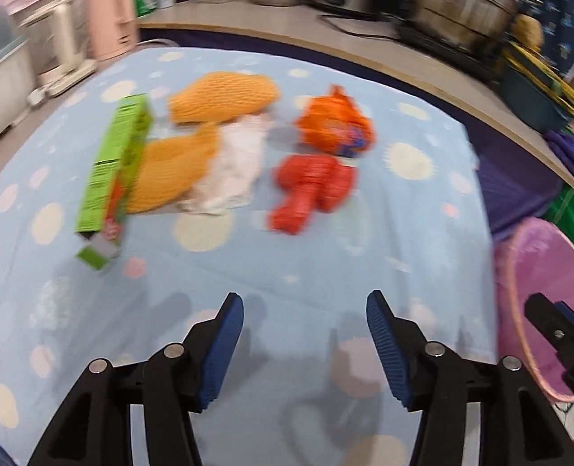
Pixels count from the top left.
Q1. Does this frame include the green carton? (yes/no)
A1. yes

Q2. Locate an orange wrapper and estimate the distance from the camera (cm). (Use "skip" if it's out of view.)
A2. (334,125), 25 centimeters

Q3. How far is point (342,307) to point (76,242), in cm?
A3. 24 centimeters

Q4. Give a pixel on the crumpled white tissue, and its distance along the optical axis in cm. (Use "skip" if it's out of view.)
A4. (236,166), 24 centimeters

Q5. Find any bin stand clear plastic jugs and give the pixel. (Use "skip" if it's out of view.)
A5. skip

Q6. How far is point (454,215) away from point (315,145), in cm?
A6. 17 centimeters

